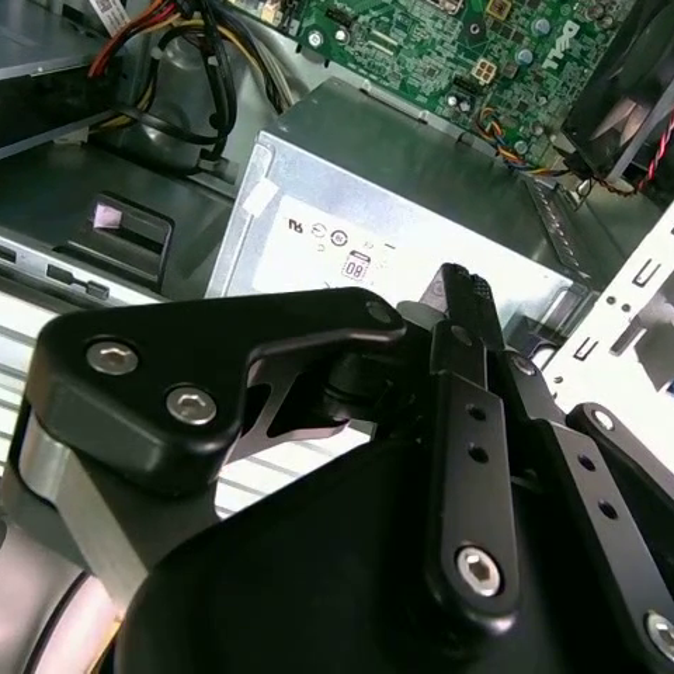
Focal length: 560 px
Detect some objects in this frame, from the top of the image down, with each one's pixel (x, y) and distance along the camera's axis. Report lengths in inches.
- black cable bundle: [216, 24], 11.6 in
- green circuit board: [528, 62], 11.7 in

